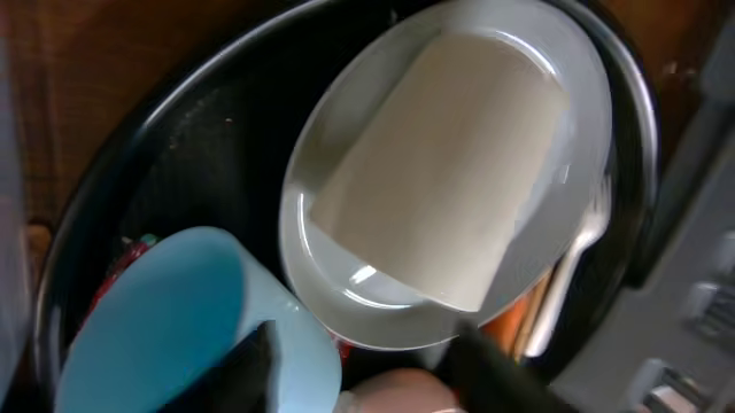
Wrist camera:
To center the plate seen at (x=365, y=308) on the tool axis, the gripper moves 0.1 cm left and 7.1 cm down.
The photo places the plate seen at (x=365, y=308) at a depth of 21.1 cm.
